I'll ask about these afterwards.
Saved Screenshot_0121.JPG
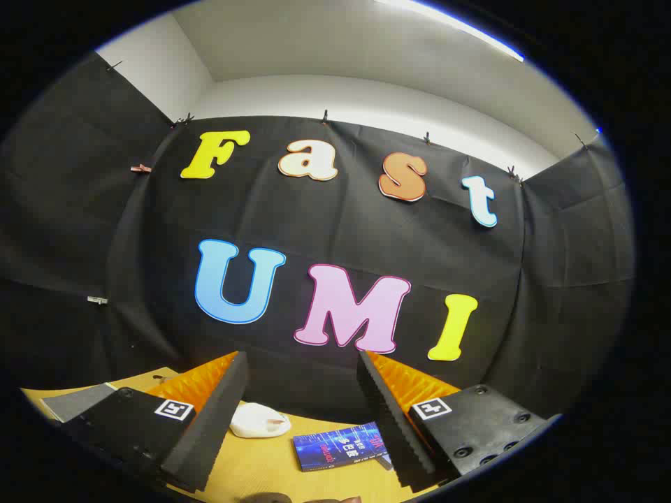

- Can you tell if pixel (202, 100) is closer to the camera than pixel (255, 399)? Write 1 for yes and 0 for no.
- 0
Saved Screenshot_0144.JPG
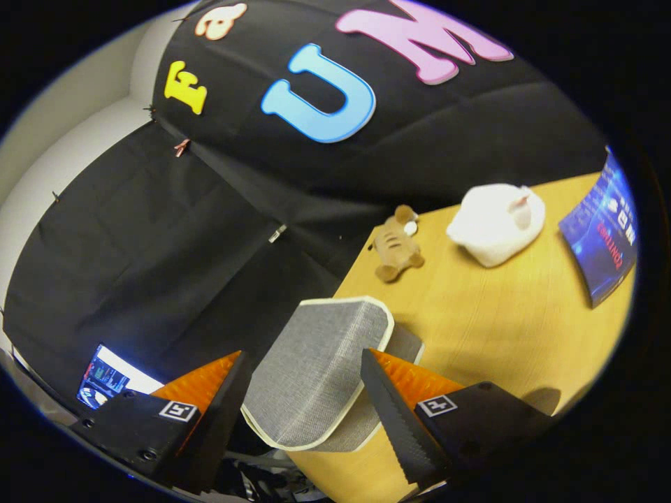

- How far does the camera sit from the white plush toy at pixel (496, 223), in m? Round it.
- About 0.31 m.
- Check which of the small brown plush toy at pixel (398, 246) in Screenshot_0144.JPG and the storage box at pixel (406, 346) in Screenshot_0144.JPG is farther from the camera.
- The small brown plush toy.
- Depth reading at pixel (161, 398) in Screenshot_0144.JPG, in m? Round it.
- About 0.05 m.
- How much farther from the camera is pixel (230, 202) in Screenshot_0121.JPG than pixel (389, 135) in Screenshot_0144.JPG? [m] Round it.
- 0.29 m.
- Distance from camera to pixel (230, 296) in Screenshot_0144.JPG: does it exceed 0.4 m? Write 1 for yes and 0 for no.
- 1
